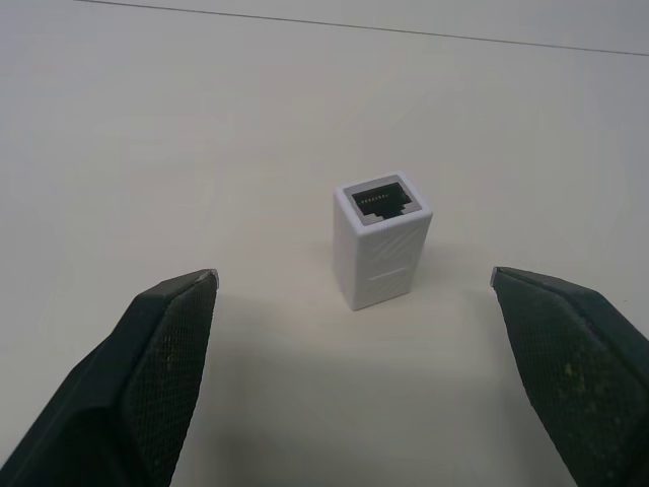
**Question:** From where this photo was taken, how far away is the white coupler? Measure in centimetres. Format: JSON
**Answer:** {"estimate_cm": 9.7}

